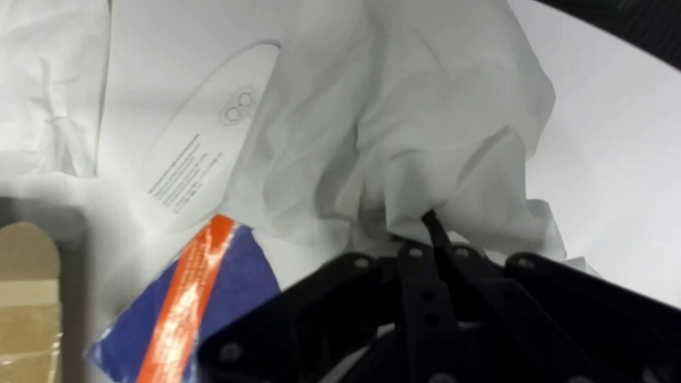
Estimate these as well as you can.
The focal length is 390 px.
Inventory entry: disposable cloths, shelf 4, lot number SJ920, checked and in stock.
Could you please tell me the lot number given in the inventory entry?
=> SJ920
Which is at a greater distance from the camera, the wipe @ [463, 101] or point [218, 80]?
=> Point [218, 80].
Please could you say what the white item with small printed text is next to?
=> It is next to the crumpled white material and the blue and orange packet.
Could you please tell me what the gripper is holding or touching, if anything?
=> The gripper appears to be gripping a crumpled piece of thin white material, like a tissue or cloth.
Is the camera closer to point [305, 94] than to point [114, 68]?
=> Yes.
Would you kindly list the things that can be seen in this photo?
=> There is crumpled white tissue-like material, a blue and orange packet, a white item with small printed text, a tan item at the left edge, and a black gripper, all over a white surface.
